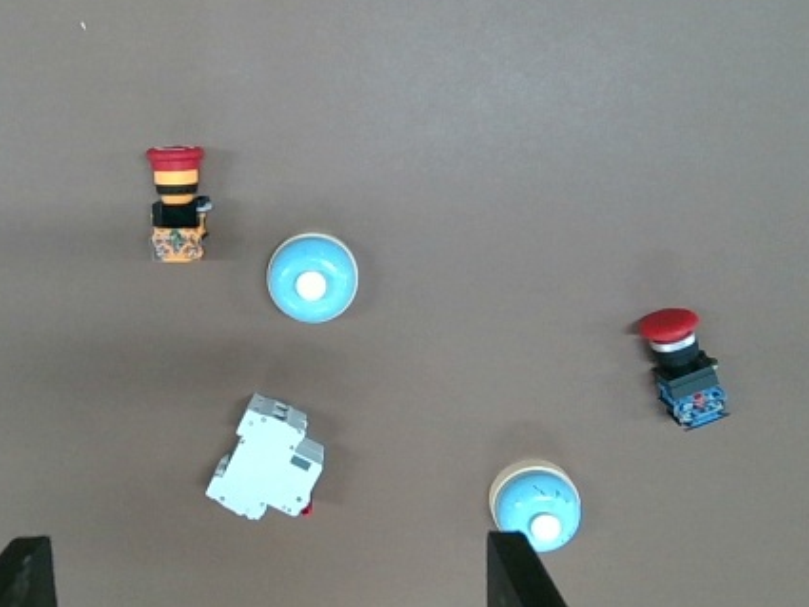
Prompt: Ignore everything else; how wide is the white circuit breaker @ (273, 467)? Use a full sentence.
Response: A gripper closing on the white circuit breaker @ (273, 467) needs an opening of about 6.0cm.

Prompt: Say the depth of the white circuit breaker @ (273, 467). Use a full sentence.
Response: Looking through the camera, the white circuit breaker @ (273, 467) is about 51.7cm away.

